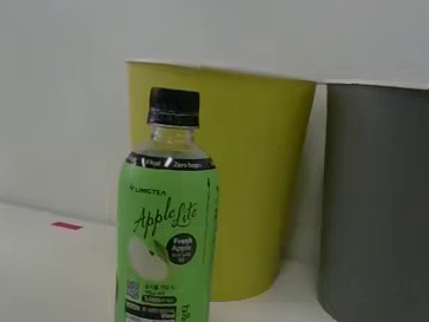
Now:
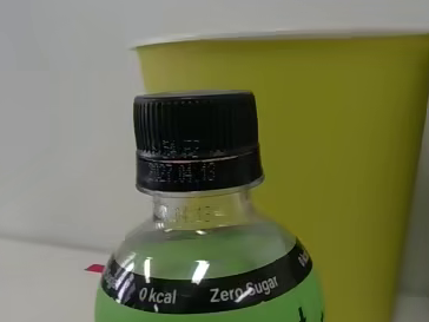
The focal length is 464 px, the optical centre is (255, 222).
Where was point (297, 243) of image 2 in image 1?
[210, 157]
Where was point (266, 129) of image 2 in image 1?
[203, 121]
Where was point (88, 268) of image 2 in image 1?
[54, 224]
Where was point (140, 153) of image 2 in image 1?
[151, 109]
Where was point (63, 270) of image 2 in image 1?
[30, 224]
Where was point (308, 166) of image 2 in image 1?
[225, 147]
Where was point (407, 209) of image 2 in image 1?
[288, 187]
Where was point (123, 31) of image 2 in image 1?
[106, 46]
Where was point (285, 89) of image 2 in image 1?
[216, 99]
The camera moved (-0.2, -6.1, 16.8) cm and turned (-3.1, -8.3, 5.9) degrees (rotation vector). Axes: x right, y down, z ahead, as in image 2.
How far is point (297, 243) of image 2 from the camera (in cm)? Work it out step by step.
In image 1: (210, 157)
Lens distortion: small
With the camera's turn undone = (210, 157) rotated by (3.1, 8.3, -5.9) degrees = (269, 133)
Shift in y = 133 - 243 = -110 px
Pixels from centre = 133 - 222 = -89 px
Depth = (focal length * move down - pixels from centre * move ahead) / shift = (464 * (-6.1) - (-89) * 16.8) / (-110) = (-2830.4 - (-1495.2)) / (-110) = -1335.2 / (-110) = 12.1 cm
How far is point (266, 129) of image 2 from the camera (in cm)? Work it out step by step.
In image 1: (203, 121)
Lens distortion: small
With the camera's turn undone = (203, 121) rotated by (3.1, 8.3, -5.9) degrees = (259, 98)
Shift in y = 98 - 129 = -31 px
Pixels from centre = 98 - 222 = -124 px
Depth = (focal length * move down - pixels from centre * move ahead) / shift = (464 * (-6.1) - (-124) * 16.8) / (-31) = (-2830.4 - (-2083.2)) / (-31) = -747.2 / (-31) = 24.1 cm
